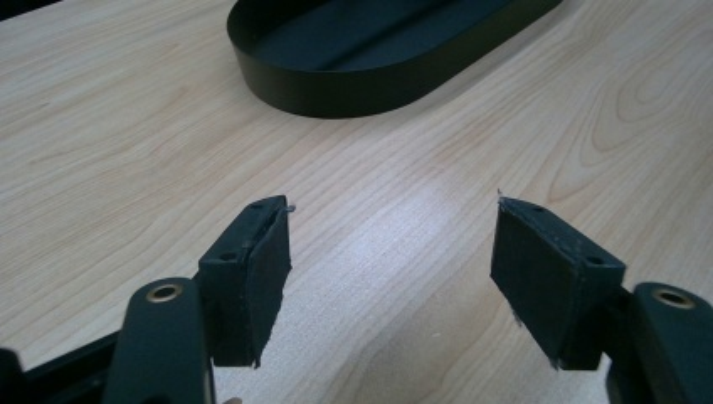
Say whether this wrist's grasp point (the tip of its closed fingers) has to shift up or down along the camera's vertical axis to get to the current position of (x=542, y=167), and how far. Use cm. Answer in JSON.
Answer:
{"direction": "up", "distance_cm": 2.3}

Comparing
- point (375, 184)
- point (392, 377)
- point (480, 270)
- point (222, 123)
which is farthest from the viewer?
point (222, 123)

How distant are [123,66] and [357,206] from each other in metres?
0.222

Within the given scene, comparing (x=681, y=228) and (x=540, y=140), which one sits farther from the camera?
(x=540, y=140)

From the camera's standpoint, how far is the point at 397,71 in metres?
0.198

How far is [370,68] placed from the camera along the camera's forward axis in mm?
192

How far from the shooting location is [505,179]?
0.579 feet

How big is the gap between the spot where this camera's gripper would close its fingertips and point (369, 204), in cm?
6.1

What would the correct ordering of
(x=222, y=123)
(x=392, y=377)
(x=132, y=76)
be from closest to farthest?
(x=392, y=377) → (x=222, y=123) → (x=132, y=76)

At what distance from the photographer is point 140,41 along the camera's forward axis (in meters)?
0.291

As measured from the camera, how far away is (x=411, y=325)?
13.6 centimetres

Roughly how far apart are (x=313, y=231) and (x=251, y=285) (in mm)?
93

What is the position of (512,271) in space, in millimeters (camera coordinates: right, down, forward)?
(40, 18, 91)

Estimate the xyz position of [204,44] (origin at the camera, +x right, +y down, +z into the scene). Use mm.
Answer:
(-116, -121, 280)

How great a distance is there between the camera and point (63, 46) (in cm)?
29.4

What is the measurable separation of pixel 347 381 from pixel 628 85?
0.228m

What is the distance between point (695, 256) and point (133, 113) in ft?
0.987

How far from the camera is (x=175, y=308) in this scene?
6.4 cm

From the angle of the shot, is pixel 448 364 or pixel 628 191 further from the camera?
pixel 628 191

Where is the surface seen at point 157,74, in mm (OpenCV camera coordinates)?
(-141, -90, 258)

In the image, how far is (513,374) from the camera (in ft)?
0.404

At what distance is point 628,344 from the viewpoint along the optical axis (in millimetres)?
63

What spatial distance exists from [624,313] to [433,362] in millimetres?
74

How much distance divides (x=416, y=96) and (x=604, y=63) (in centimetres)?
12.5

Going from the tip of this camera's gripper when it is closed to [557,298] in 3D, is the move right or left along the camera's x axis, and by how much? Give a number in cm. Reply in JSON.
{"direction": "right", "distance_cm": 3.1}

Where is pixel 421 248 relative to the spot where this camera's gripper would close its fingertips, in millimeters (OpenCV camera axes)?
(18, 13, 44)

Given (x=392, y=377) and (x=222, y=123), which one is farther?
(x=222, y=123)
